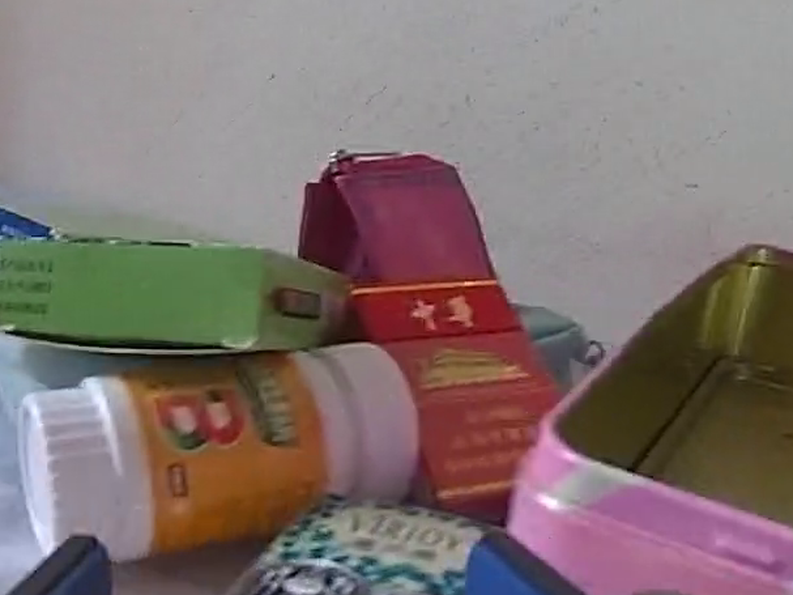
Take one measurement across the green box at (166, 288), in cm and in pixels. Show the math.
True size: about 2.8 cm
Opposite edges: (164, 350), (169, 242)
Size in pixels = sqrt((169 - 164)^2 + (350 - 242)^2) = 108 px
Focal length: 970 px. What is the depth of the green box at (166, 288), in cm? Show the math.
Distance from the camera = focal length * true size / size in pixels = 970 * 2.8 / 108 = 25.1 cm
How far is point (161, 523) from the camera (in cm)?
24.5
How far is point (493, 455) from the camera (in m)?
0.281
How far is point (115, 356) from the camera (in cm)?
28.0
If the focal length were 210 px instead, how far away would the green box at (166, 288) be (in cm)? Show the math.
Distance from the camera = focal length * true size / size in pixels = 210 * 2.8 / 108 = 5.4 cm
